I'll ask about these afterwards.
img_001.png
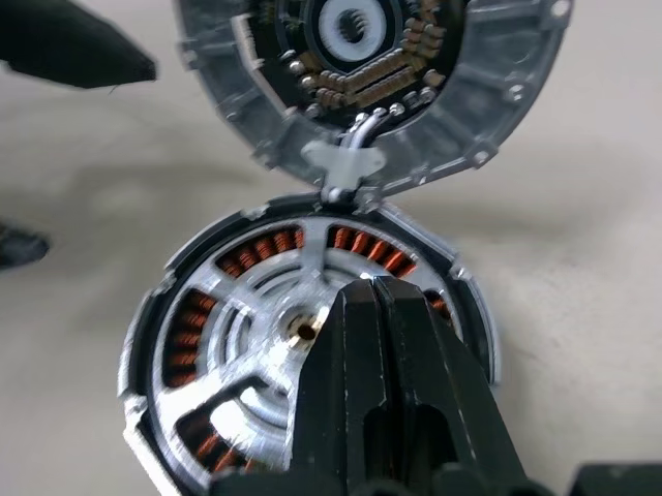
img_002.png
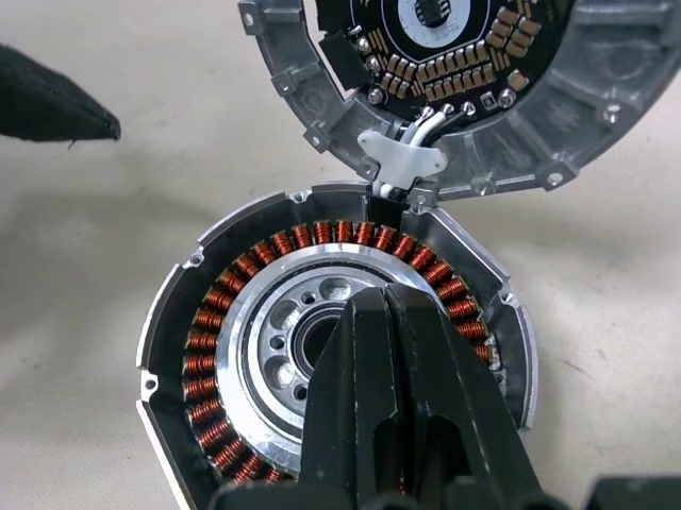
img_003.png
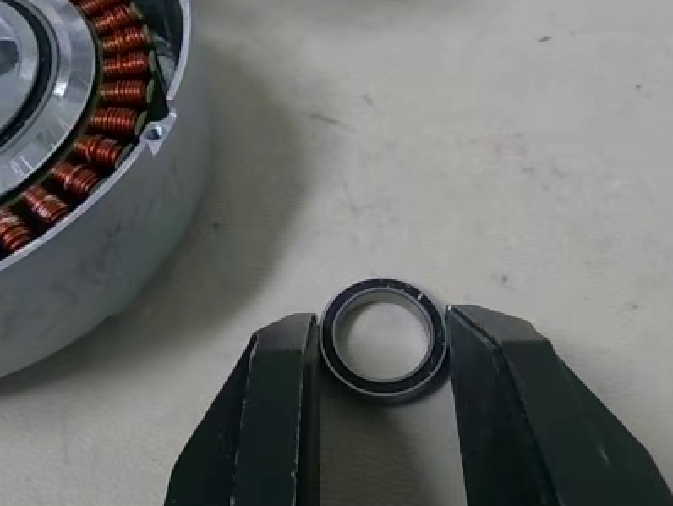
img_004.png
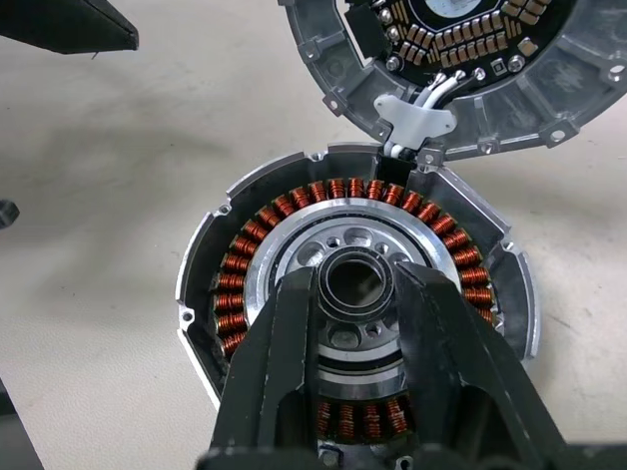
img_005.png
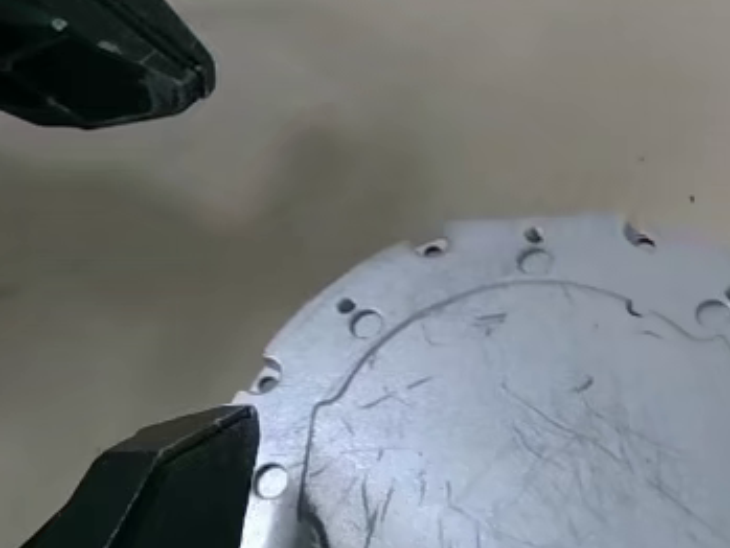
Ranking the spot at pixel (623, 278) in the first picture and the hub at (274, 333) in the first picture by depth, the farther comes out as the spot at pixel (623, 278) in the first picture.
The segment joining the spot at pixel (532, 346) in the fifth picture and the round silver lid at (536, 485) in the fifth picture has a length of 1.9 cm.
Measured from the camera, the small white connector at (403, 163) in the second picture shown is 11.0 cm away.
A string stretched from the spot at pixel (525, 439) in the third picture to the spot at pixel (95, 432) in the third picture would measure 6.4 cm.
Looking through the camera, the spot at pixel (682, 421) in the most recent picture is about 9.4 cm away.
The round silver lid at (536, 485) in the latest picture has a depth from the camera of 9.4 cm.
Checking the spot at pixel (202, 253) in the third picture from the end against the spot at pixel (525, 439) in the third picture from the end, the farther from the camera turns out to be the spot at pixel (202, 253) in the third picture from the end.
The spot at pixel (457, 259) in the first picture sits 10.7 cm from the camera.
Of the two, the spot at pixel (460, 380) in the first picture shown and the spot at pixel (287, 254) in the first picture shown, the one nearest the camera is the spot at pixel (460, 380) in the first picture shown.
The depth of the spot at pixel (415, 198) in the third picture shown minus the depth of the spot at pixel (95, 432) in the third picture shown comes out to 2.1 cm.
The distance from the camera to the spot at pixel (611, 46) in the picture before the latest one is 8.4 cm.
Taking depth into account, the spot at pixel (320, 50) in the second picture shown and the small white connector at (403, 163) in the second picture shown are 3.5 cm apart.
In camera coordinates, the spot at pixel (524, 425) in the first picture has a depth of 11.5 cm.
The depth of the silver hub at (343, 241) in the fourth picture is 11.5 cm.
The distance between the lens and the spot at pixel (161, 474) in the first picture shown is 9.1 cm.
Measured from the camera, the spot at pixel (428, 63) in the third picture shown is 13.7 cm away.
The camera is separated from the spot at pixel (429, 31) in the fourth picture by 10.3 cm.
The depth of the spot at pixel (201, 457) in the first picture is 9.2 cm.
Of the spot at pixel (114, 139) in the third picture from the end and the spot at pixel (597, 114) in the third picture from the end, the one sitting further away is the spot at pixel (597, 114) in the third picture from the end.
